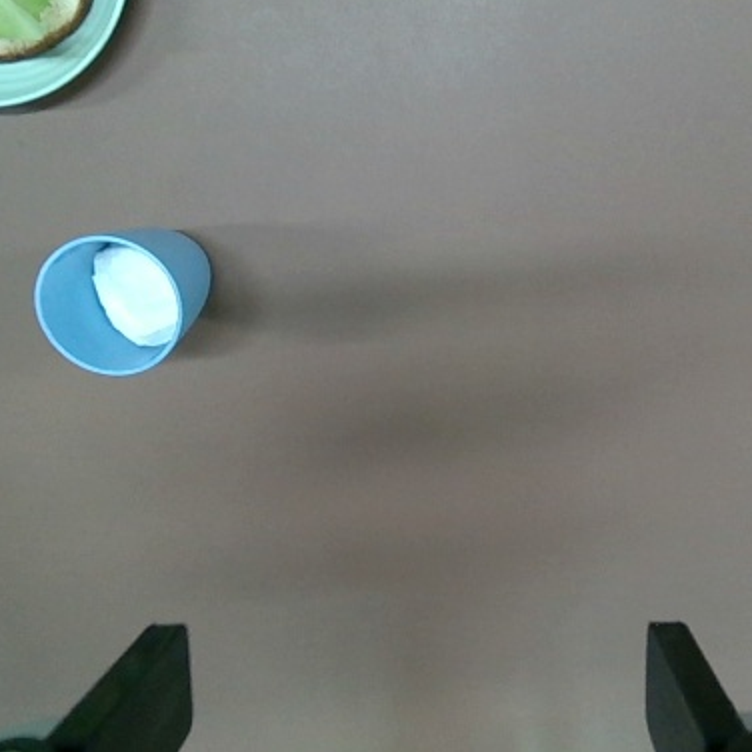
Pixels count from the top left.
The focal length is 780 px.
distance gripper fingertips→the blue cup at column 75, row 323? 36.7 cm
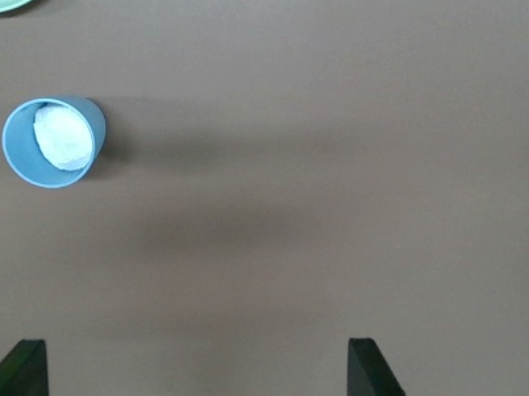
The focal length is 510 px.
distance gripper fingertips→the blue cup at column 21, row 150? 35.4 cm
